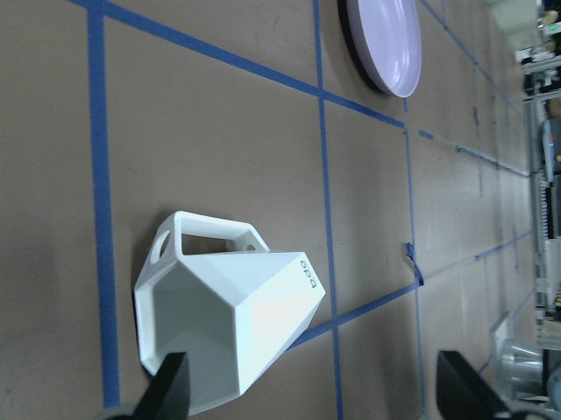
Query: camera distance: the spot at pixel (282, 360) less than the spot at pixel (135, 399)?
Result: No
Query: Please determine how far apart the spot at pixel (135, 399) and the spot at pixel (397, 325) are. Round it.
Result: 15 inches
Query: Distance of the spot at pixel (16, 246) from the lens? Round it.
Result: 8 inches
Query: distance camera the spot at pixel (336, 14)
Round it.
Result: 18 inches
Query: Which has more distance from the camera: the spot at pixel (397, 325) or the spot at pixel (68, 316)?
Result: The spot at pixel (397, 325)
